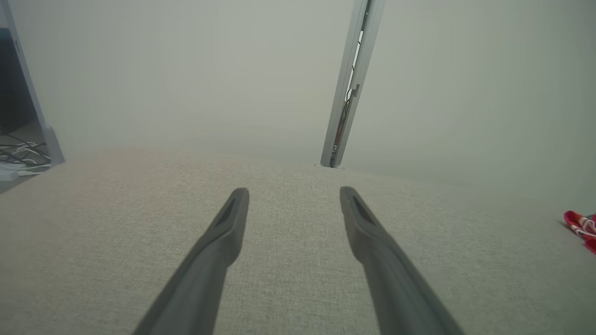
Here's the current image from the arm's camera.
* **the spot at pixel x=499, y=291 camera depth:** 0.232 meters
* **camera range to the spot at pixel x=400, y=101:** 0.664 meters
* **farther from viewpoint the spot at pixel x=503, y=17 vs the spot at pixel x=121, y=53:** The spot at pixel x=121, y=53
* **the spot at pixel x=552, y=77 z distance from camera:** 0.590 meters
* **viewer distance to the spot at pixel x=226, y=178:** 0.358 meters
